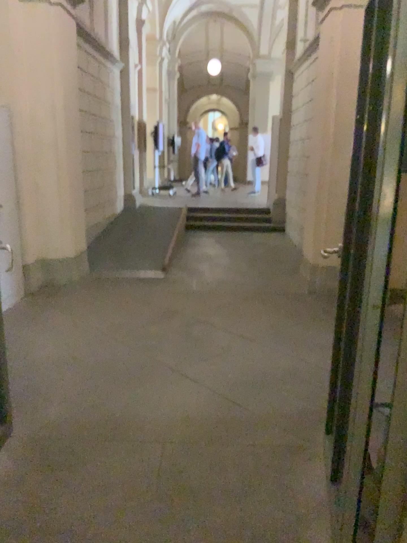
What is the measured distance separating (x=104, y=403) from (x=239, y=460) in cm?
93

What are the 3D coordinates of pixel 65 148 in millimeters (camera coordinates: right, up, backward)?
(-1495, 1277, -4992)

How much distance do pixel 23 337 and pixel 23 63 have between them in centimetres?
264

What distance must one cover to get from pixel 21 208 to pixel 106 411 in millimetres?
2671

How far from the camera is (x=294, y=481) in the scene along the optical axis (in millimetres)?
2119

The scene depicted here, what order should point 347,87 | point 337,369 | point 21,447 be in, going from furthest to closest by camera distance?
point 347,87
point 21,447
point 337,369

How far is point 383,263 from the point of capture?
1.38m

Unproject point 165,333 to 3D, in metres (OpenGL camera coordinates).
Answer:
(-0.32, -0.57, -3.87)

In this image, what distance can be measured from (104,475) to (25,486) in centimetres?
35

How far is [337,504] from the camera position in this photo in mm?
1648

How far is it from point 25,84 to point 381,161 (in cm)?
410

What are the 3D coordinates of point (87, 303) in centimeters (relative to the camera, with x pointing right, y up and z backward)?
(-115, -38, -456)

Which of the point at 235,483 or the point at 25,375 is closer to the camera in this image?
the point at 235,483

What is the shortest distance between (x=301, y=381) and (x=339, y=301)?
1.01 metres

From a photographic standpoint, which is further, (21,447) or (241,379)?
(241,379)

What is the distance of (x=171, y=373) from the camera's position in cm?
315

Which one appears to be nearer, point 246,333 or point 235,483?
point 235,483

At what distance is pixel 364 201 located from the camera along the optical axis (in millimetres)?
1488

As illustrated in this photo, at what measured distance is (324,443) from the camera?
2355 mm

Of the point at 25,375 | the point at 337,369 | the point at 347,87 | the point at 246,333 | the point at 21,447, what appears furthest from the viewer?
the point at 347,87

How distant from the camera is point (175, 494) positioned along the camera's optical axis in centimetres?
203

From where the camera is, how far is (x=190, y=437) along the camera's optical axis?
2443 millimetres

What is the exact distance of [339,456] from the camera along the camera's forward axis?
1.89 meters
